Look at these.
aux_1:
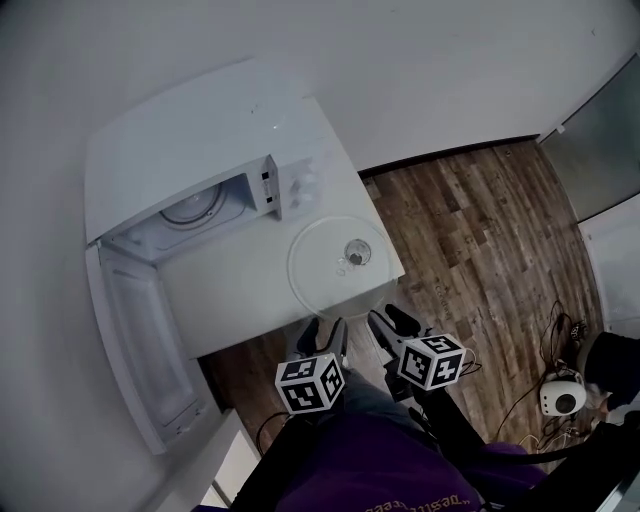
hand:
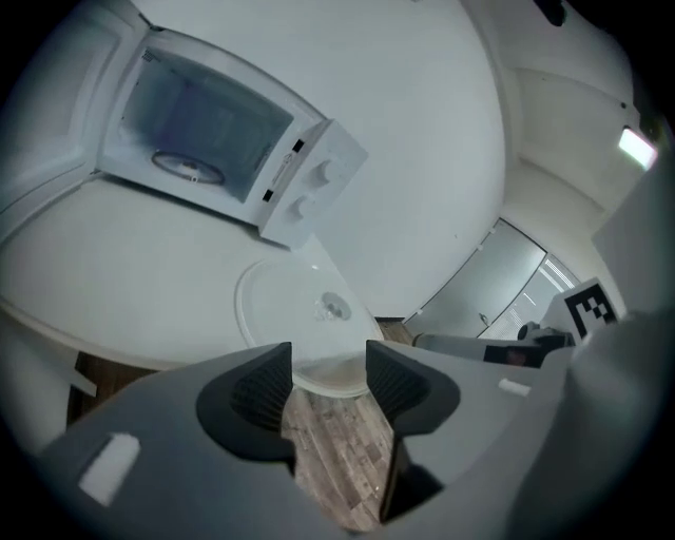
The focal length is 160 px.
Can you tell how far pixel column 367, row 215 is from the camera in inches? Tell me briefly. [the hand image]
Close to 32.6 in.

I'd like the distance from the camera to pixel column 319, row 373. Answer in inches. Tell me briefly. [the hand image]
6.2 in.

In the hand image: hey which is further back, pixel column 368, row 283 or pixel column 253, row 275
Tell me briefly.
Looks like pixel column 368, row 283.

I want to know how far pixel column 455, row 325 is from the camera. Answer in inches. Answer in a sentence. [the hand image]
I'd say 73.8 in.

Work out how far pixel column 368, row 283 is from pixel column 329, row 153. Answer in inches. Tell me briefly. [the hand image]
Around 43.8 in.

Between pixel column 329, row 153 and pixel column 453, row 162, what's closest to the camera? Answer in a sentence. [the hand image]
That would be pixel column 329, row 153.

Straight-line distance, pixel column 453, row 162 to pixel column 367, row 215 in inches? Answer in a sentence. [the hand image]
My estimate is 29.5 in.

